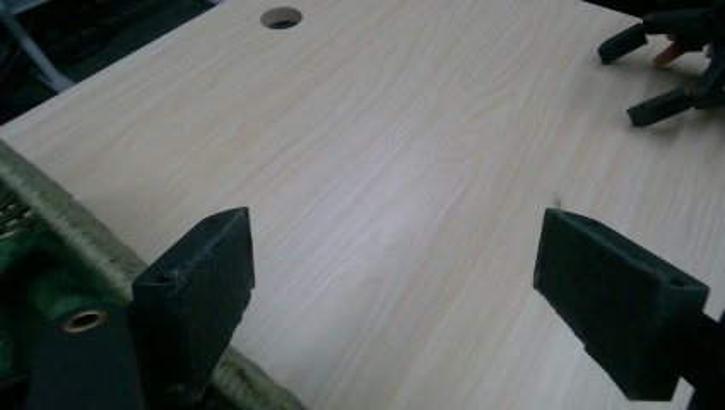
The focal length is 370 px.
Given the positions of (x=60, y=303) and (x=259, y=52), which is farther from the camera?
(x=259, y=52)

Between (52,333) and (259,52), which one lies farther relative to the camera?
(259,52)

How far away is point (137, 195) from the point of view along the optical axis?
29.3 centimetres

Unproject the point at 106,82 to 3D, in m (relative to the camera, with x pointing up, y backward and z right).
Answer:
(0.122, -0.369, -0.255)

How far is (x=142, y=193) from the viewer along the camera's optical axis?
294mm

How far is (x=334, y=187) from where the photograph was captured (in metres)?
0.298

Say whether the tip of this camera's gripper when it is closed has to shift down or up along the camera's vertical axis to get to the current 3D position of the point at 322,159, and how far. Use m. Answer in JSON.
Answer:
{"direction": "up", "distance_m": 0.044}

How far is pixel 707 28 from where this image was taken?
1.064ft

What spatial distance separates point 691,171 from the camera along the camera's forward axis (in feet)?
1.023

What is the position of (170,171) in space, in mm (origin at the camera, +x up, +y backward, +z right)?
(27, -307, -159)

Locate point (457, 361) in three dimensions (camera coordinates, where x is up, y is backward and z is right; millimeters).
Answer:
(-96, -226, 59)

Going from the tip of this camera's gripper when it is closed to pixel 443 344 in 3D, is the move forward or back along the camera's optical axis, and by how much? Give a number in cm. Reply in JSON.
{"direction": "forward", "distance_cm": 11.9}

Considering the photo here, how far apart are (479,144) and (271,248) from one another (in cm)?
19.8

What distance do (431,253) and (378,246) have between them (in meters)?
0.038

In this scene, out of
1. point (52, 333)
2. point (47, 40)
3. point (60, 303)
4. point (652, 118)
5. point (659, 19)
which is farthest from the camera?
point (47, 40)

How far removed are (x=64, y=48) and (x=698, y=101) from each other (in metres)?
1.931

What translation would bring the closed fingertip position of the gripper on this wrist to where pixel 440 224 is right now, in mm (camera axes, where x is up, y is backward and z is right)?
(-9, -167, 49)

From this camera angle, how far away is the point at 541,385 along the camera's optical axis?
0.717 ft

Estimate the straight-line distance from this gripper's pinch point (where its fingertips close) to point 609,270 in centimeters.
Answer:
5.6

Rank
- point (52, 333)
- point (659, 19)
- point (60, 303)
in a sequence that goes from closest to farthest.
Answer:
1. point (52, 333)
2. point (60, 303)
3. point (659, 19)

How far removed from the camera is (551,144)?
328mm

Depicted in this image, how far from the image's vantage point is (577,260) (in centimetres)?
8.2

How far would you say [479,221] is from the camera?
28.1cm

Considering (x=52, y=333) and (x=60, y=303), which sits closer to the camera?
(x=52, y=333)

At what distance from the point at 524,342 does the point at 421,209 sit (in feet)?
0.376

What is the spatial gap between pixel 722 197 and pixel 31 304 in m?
0.499

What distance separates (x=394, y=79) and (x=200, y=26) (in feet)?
0.782
